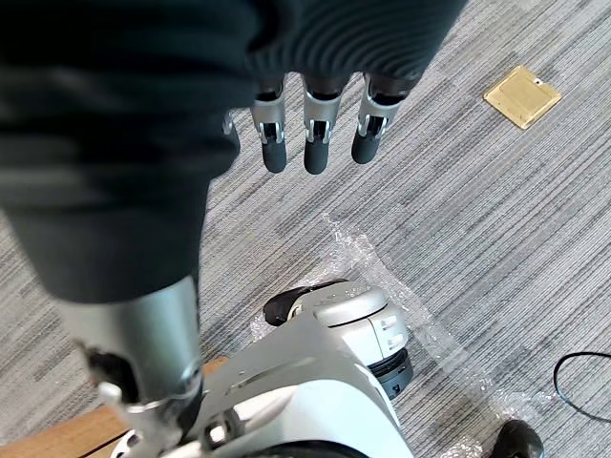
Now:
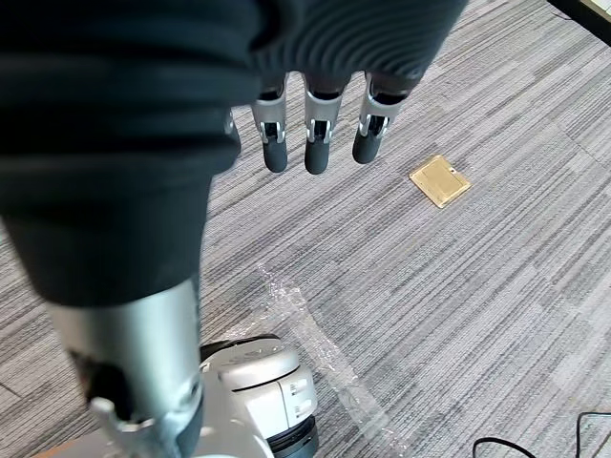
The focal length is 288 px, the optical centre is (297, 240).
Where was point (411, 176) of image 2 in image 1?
[486, 96]
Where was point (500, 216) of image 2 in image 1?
[600, 129]
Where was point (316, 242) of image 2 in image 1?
[379, 186]
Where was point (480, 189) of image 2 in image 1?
[574, 100]
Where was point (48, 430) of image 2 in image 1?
hidden
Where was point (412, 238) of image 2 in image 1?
[490, 168]
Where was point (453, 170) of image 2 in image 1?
[539, 81]
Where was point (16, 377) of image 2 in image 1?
hidden
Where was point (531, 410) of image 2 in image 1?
out of view
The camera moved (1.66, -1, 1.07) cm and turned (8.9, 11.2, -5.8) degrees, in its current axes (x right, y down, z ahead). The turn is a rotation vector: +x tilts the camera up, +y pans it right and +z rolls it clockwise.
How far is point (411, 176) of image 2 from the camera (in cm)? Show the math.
Match in image 1: (486, 96)
Lens distortion: small
With the camera's turn undone = (486, 96) rotated by (-8.9, -11.2, 5.8) degrees = (415, 173)
Disparity in x = 415 - 411 = 4 px, too small to triangulate
Depth ≈ 78.0 cm
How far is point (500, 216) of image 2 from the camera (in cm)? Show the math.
Match in image 1: (600, 129)
Lens distortion: too large to triangulate
Depth ≈ 75.9 cm
